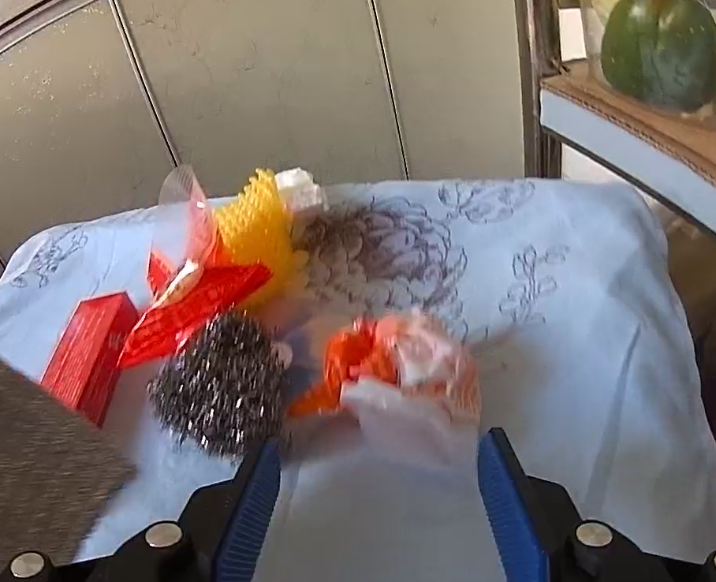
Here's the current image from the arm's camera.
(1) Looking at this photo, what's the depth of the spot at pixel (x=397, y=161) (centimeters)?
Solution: 91 cm
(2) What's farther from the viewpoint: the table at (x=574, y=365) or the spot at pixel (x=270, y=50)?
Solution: The spot at pixel (x=270, y=50)
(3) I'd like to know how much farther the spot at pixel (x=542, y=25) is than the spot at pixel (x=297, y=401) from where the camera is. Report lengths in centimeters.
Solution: 15 cm
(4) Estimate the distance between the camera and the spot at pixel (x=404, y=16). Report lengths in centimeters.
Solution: 74 cm
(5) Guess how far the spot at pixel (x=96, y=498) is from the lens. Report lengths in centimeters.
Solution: 14 cm
